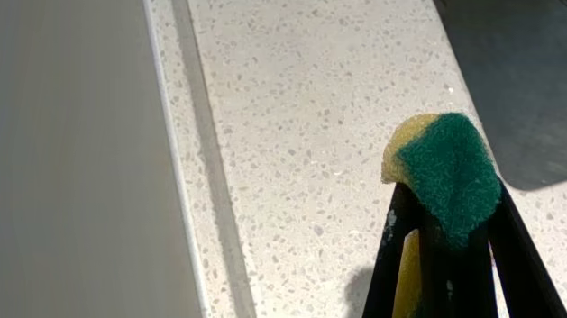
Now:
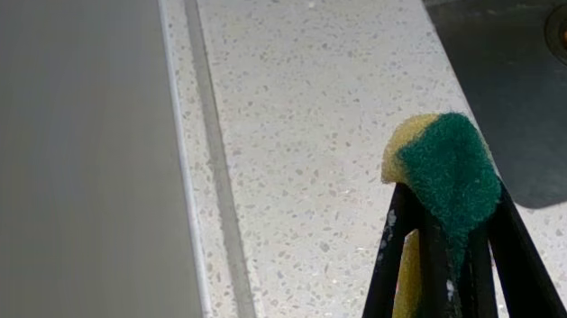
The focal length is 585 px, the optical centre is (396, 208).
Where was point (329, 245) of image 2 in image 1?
[323, 229]
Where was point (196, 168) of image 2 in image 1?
[187, 159]
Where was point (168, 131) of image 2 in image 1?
[156, 125]
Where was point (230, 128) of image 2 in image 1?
[219, 104]
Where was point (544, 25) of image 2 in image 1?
out of view
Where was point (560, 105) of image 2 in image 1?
[558, 51]
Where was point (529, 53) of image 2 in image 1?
out of view
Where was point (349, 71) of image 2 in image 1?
[340, 41]
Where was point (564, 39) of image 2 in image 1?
out of view
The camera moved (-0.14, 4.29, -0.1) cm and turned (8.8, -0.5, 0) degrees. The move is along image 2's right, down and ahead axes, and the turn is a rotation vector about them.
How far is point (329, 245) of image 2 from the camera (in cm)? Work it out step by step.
Match in image 1: (323, 229)
Lens distortion: small
Corrected for the turn = (323, 229) rotated by (-8.8, 0.5, 0) degrees = (327, 320)
Disparity in y = 320 - 245 = 75 px
Pixels from centre = 320 - 208 = 112 px
Depth = (focal length * move down - pixels from centre * move ahead) / disparity = (585 * 4.29 - 112 * (-0.1)) / 75 = (2509.65 - (-11.2)) / 75 = 2520.85 / 75 = 33.6 cm
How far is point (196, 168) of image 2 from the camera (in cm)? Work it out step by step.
Match in image 1: (187, 159)
Lens distortion: small
Corrected for the turn = (187, 159) rotated by (-8.8, 0.5, 0) degrees = (193, 249)
Disparity in y = 249 - 168 = 81 px
Pixels from centre = 249 - 208 = 41 px
Depth = (focal length * move down - pixels from centre * move ahead) / disparity = (585 * 4.29 - 41 * (-0.1)) / 81 = (2509.65 - (-4.1)) / 81 = 2513.75 / 81 = 31.0 cm
